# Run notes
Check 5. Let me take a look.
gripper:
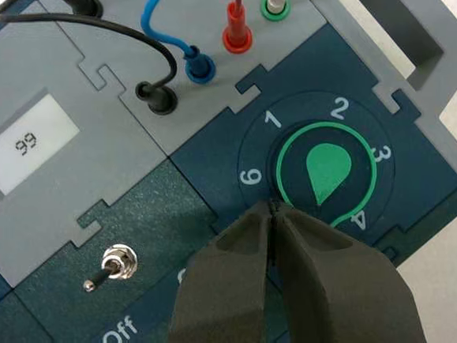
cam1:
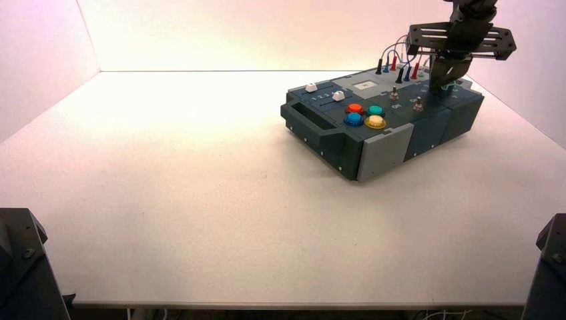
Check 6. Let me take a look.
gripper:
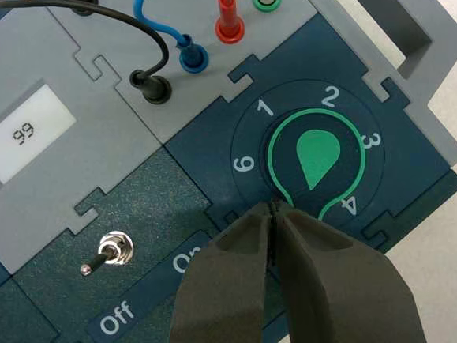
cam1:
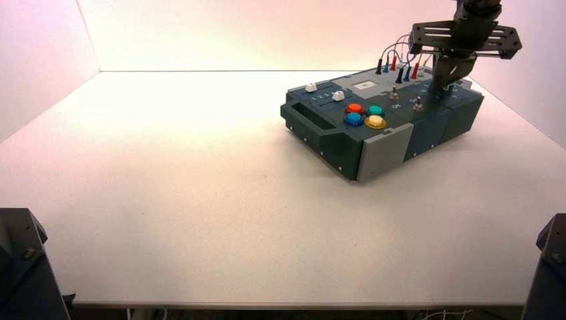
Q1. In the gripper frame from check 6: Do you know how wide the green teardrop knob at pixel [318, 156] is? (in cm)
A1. The real-world width of the green teardrop knob at pixel [318, 156] is close to 4.0 cm.

